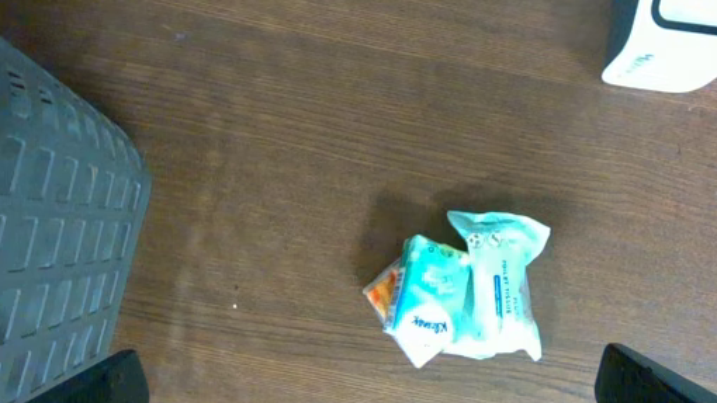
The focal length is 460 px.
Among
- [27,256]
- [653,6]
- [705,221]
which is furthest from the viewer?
[705,221]

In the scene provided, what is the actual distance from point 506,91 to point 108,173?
1.056ft

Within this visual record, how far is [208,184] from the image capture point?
39.7 centimetres

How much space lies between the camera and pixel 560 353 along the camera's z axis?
37.8 centimetres

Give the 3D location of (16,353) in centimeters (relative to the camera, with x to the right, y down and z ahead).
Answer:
(-18.3, 8.1, 24.6)

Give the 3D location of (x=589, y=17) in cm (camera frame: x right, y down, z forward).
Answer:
(21.0, -16.7, 40.8)

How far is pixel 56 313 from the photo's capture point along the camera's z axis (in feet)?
0.922

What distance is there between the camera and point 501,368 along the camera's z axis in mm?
377

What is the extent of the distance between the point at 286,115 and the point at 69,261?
199 mm

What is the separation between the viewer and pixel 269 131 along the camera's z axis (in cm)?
40.1

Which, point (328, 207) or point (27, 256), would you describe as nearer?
point (27, 256)

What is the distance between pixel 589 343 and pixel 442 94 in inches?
9.81

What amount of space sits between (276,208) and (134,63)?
0.180m

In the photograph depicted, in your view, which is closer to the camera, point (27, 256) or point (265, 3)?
point (27, 256)

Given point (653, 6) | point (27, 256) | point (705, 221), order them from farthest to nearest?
point (705, 221) → point (653, 6) → point (27, 256)

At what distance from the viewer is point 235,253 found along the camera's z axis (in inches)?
15.37

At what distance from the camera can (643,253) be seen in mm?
385

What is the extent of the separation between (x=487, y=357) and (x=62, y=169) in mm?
332

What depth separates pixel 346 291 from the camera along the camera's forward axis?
38.6cm

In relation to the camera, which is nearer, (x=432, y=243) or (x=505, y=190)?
(x=432, y=243)

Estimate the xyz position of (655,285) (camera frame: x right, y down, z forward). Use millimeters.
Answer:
(258, 73, 382)

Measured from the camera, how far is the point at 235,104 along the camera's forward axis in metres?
0.404

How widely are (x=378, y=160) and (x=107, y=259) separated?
22.4 cm
